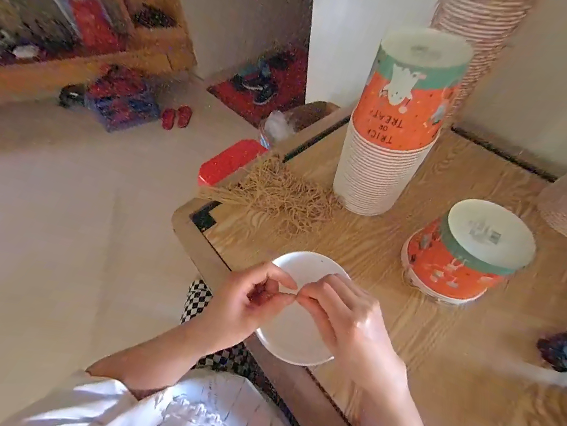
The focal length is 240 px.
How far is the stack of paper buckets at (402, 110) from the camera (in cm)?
48.9
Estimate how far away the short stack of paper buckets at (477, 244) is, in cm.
46.0
